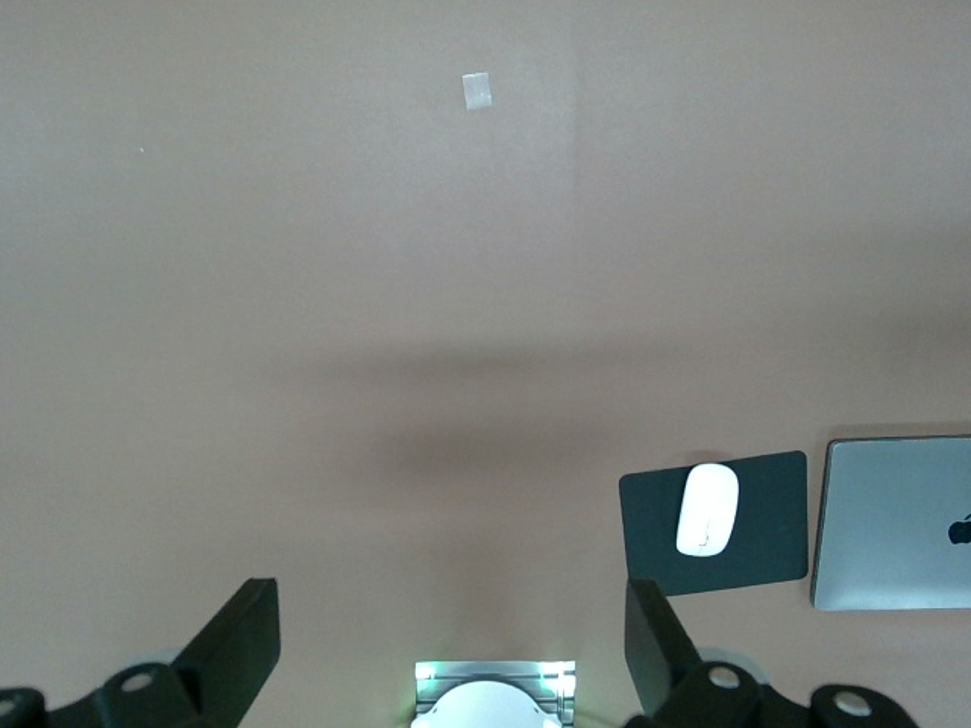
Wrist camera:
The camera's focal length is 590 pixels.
<question>If this photo were rotated 90 degrees clockwise, would the mouse @ <709, 504> end up below or above the laptop @ <895, 514>? Format: JSON</question>
<answer>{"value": "above"}</answer>
<question>Scanning the image like a line of Arabic text, which would you come to first, the laptop @ <895, 514> or the mouse @ <709, 504>? Format: JSON</question>
<answer>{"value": "the laptop"}</answer>
